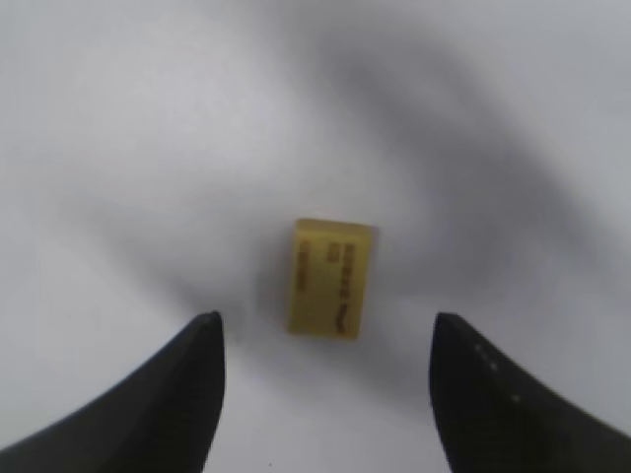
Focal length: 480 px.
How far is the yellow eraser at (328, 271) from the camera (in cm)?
14.2
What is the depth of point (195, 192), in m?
0.142
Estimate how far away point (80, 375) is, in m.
0.158
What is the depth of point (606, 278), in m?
0.149
